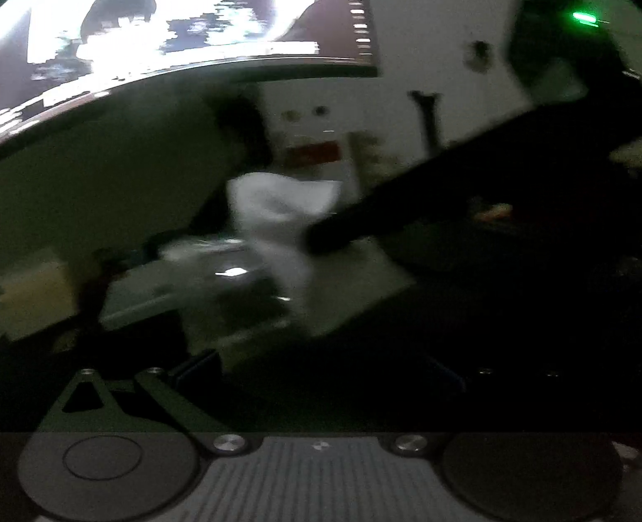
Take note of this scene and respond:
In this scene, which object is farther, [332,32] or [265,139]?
[265,139]

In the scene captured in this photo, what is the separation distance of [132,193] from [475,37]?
137.0cm

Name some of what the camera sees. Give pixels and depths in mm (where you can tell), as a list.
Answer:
- tissue [282,223]: 179 mm
- blurred clear container [224,277]

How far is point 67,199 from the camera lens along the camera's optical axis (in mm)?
426

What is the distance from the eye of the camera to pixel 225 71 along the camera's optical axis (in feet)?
1.049

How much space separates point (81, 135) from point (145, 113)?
0.133m

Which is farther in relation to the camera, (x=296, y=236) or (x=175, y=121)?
(x=175, y=121)

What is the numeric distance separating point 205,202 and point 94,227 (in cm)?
22.7

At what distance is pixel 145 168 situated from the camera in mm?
501

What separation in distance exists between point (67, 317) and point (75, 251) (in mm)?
187

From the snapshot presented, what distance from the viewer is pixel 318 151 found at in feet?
1.993

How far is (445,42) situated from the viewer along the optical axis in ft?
2.791

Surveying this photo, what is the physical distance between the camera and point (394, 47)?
0.743 meters

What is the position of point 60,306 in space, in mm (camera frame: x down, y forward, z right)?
(54, 317, -365)

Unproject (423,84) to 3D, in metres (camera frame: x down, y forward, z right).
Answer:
(-0.555, 0.822, 0.313)

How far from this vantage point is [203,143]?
0.549 m

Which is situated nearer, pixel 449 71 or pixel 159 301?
pixel 159 301

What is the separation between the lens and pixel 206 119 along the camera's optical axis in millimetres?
542
